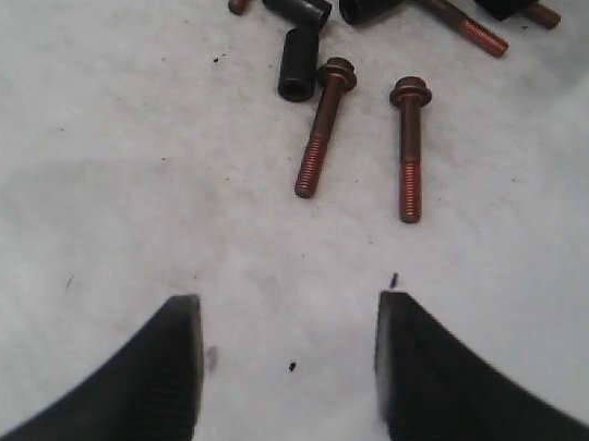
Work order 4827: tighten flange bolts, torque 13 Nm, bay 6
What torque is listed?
13 Nm

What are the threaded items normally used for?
Fastening parts together

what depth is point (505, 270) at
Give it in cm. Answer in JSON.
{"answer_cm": 24.0}

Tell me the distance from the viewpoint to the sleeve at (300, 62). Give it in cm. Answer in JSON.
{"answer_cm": 25.1}

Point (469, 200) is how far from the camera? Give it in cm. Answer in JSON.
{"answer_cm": 25.1}

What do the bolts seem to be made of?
Reddish-brown metal

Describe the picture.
Reddish-brown flanged bolts and black cylindrical pieces lie on a pale, speckled surface, with two blurry dark gripper fingers at the bottom.

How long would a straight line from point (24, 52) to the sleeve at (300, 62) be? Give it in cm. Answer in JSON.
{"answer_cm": 12.7}

